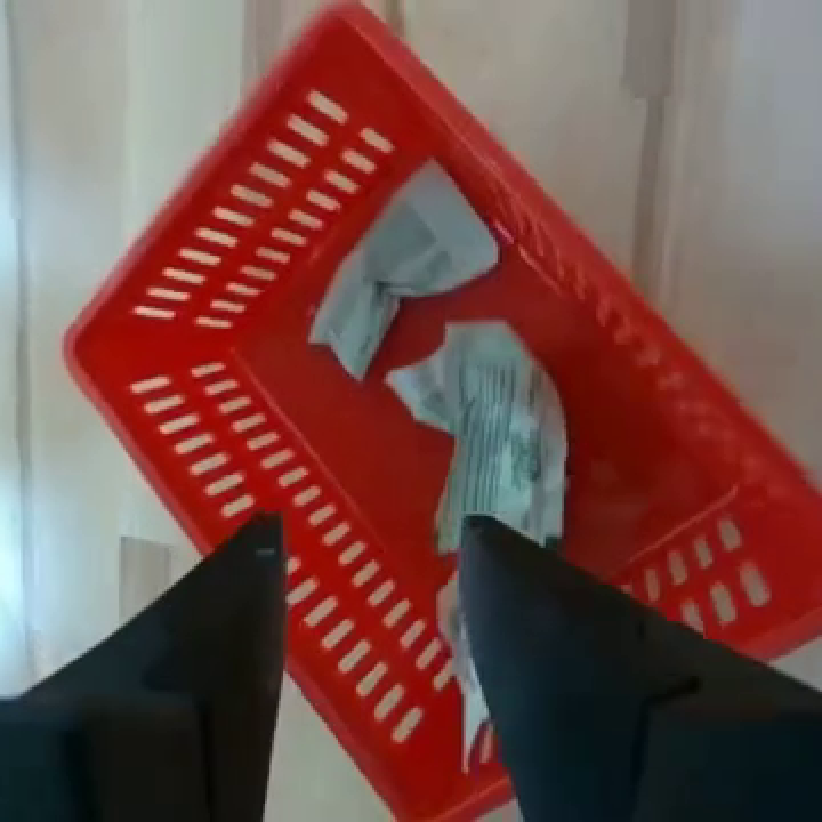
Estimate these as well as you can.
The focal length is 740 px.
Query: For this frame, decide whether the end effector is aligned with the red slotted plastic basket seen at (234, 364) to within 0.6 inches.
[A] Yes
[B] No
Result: B
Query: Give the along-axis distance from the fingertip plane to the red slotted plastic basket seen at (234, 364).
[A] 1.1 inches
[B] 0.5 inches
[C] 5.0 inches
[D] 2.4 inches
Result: C
